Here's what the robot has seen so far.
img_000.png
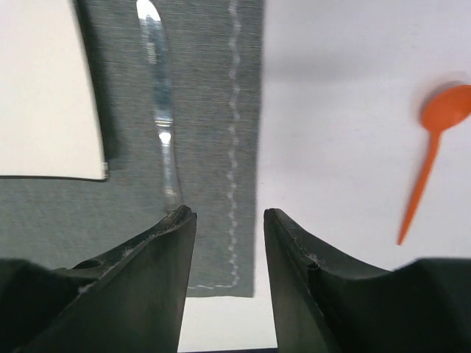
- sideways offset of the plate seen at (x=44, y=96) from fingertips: 0.14 m left
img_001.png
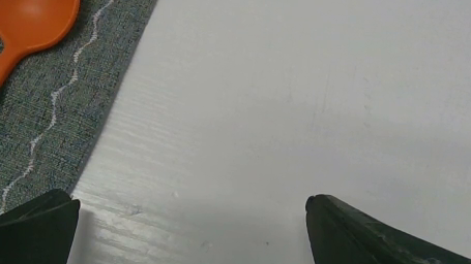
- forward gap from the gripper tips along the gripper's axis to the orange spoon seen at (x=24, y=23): 0.08 m
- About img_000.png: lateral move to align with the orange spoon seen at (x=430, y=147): 0.18 m right
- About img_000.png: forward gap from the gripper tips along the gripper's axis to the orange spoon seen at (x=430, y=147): 0.10 m
